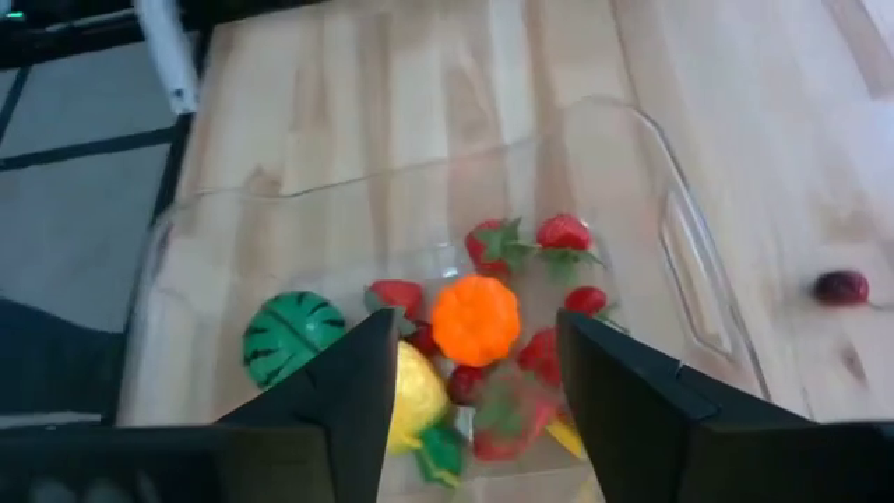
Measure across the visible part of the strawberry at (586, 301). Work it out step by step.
Actual size ≈ 2.3 cm
Edges: (565, 301), (606, 301)
Size in the image = 606 − 565 = 41 px
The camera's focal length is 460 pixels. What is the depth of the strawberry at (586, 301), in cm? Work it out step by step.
Depth = focal length × actual size / size in the image = 460 × 2.3 / 41 = 25.8 cm
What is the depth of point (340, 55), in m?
0.41
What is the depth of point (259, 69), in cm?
42.2
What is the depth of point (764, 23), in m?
0.33
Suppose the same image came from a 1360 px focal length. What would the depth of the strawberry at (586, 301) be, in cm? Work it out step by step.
Depth = focal length × actual size / size in the image = 1360 × 2.3 / 41 = 76.3 cm
